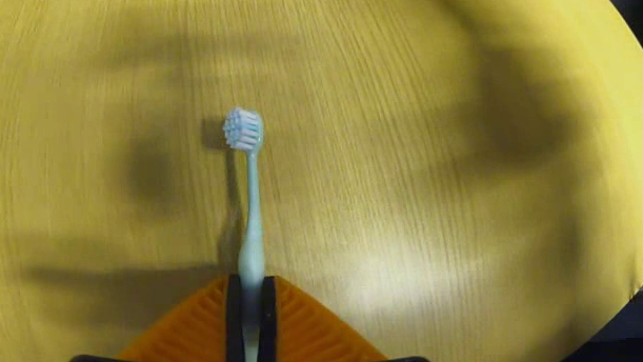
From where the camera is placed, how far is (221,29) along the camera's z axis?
0.182m

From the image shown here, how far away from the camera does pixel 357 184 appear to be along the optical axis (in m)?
0.179

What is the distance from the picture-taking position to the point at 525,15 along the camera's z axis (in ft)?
0.863

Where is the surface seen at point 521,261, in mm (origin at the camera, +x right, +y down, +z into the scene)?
(139, 67, 196)

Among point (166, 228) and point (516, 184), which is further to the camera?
point (516, 184)

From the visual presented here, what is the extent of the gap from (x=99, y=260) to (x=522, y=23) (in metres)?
0.399

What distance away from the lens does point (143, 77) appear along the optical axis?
163mm

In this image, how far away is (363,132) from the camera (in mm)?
188

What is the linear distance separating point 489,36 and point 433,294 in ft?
0.747

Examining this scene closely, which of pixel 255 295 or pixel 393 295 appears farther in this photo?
pixel 393 295

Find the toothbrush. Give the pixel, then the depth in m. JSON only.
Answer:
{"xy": [252, 252], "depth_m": 0.142}

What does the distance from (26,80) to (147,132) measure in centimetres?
10.0

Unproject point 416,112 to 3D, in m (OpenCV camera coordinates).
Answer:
(0.060, -0.046, 0.199)

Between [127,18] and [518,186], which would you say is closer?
[127,18]

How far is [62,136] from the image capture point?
0.144 metres

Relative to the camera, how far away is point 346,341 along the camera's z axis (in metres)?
0.096

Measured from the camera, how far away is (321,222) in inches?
6.72

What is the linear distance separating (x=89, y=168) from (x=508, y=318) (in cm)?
27.8
